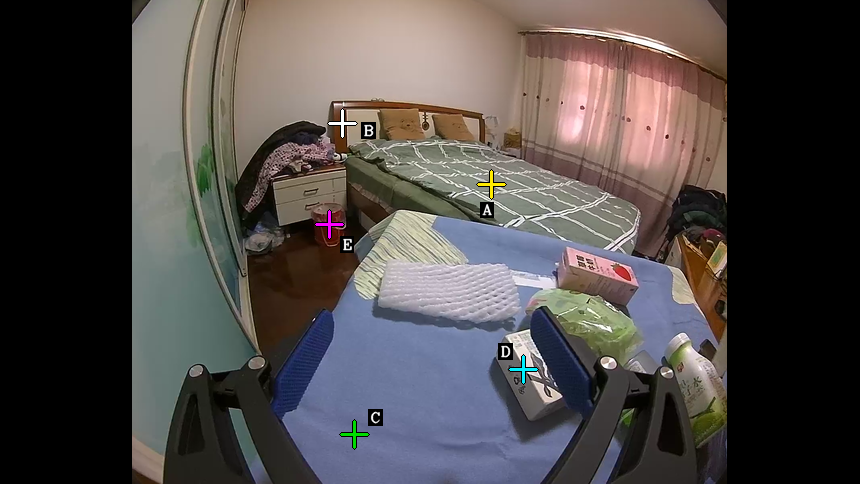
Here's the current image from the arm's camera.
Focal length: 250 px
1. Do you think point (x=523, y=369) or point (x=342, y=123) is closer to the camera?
point (x=523, y=369)
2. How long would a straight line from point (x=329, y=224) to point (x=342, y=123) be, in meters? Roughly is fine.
about 0.9 metres
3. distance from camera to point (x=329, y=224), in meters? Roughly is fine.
about 1.6 metres
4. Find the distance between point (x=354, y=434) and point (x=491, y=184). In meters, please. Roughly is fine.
about 1.5 metres
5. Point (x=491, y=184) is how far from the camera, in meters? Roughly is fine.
about 1.4 metres
